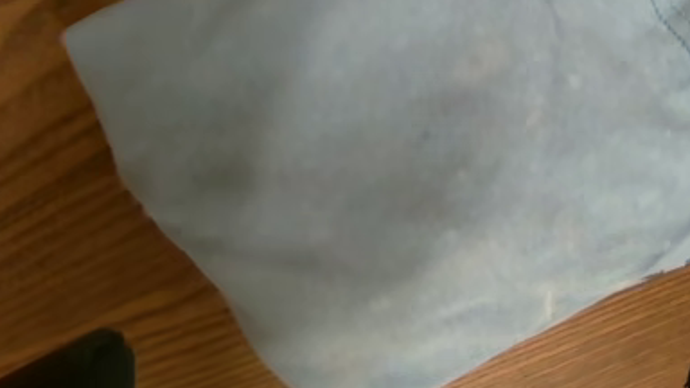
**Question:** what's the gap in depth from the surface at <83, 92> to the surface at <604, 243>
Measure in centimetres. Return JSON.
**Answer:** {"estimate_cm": 4.0}

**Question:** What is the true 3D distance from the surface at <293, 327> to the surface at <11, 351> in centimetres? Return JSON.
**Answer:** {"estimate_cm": 11.2}

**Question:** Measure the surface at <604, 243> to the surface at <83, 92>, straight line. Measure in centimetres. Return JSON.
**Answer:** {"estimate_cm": 22.7}

